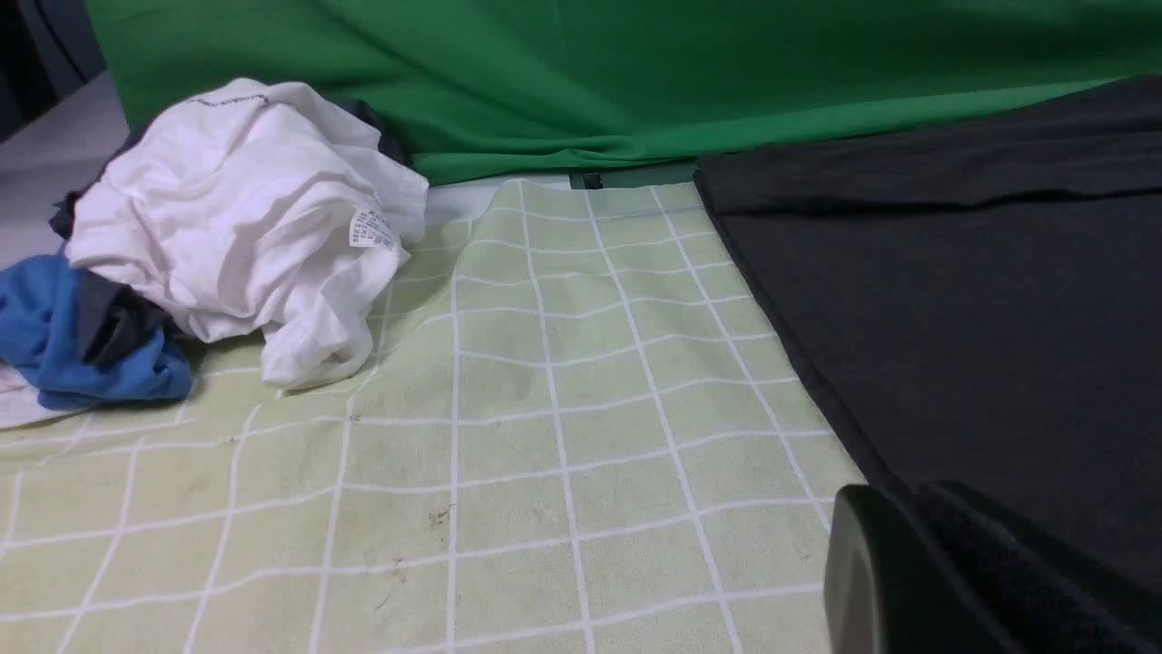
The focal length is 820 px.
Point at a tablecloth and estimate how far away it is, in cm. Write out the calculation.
Location: (544, 410)
Endpoints: (87, 416), (822, 416)
Span in the image = 822 - 87 = 735 px
Real span ≈ 35.8 cm
Depth = focal length * real span / span in the image = 820 * 35.8 / 735 = 39.9 cm
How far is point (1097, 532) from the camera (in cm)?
29.5
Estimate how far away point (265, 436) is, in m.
0.37
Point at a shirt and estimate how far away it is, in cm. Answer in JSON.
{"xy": [953, 299], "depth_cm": 42.2}
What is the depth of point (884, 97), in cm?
64.1
